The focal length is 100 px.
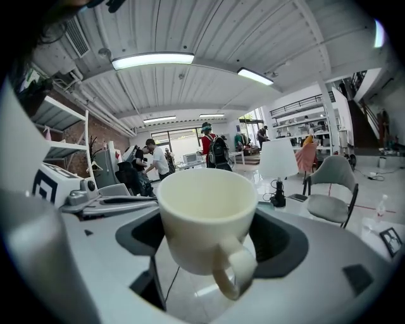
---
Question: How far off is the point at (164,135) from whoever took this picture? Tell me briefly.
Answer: Seen from the camera, the point at (164,135) lies at a depth of 4.23 meters.

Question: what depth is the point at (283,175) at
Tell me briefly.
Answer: Relative to the camera, the point at (283,175) sits at a depth of 0.36 meters.

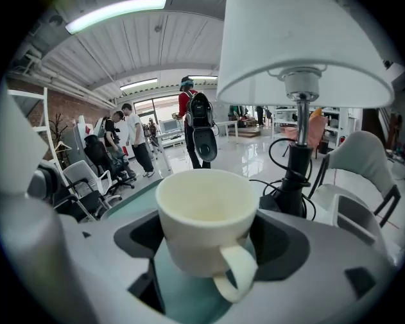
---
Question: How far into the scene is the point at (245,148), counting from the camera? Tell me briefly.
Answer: The distance between the lens and the point at (245,148) is 2.60 meters.

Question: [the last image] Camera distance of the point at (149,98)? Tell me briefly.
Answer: Seen from the camera, the point at (149,98) lies at a depth of 3.55 meters.

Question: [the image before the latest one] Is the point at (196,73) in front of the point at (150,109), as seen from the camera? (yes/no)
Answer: Yes.

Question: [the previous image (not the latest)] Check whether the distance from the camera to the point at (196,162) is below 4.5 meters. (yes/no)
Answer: Yes.

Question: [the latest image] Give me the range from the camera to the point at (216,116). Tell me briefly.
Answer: The point at (216,116) has a depth from the camera of 4.55 meters.

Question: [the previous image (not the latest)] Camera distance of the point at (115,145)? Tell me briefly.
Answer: In camera coordinates, the point at (115,145) has a depth of 2.68 meters.

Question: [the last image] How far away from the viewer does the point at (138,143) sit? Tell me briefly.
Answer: Looking through the camera, the point at (138,143) is about 1.70 meters away.

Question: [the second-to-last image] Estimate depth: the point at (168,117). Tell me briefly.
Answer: The camera is separated from the point at (168,117) by 3.11 meters.

